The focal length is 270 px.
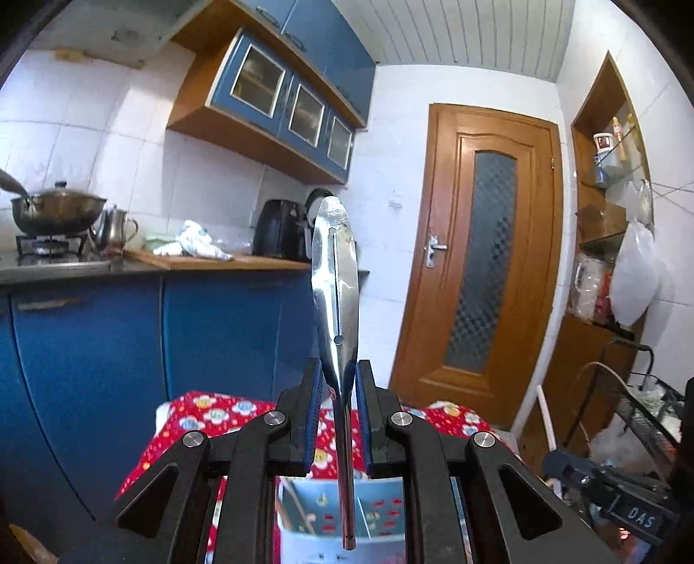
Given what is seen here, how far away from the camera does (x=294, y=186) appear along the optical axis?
1.60 meters

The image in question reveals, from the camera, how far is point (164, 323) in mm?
535

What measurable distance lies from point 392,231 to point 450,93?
1.06m

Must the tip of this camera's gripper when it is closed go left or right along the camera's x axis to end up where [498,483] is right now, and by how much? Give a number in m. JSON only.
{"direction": "right", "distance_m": 0.040}

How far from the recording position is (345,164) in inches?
60.93

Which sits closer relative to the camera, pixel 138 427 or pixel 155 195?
pixel 138 427

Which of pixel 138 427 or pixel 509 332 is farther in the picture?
pixel 509 332

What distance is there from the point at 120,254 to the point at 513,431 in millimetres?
2137

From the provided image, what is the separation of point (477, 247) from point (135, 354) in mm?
1548

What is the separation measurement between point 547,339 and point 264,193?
5.949 feet

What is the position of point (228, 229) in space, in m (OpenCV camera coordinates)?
(-0.569, -0.342, 1.240)

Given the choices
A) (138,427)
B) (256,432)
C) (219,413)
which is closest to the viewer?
(256,432)

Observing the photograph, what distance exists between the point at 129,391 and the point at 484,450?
0.69 metres

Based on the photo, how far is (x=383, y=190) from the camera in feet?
5.06

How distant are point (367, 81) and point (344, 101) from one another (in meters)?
0.43

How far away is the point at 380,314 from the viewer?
1615 millimetres

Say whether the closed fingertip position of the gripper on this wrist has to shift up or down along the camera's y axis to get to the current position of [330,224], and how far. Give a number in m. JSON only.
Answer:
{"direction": "up", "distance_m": 0.076}

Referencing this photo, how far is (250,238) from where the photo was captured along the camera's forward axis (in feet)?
4.55

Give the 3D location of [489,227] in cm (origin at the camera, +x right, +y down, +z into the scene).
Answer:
(82.5, -38.4, 129.0)

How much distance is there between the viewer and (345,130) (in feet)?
4.75

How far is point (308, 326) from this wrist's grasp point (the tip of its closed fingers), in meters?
1.04

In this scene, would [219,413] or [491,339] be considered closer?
[219,413]

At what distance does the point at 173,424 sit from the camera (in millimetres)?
310

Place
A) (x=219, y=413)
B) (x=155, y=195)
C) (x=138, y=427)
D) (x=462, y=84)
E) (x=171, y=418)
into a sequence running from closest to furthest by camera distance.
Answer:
(x=171, y=418)
(x=219, y=413)
(x=138, y=427)
(x=155, y=195)
(x=462, y=84)

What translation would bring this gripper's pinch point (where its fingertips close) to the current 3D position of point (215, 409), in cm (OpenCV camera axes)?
(-21.0, 15.2, 25.4)

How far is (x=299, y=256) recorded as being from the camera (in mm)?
1250

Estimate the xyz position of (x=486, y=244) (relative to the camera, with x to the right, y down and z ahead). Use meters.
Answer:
(0.805, -0.291, 1.307)
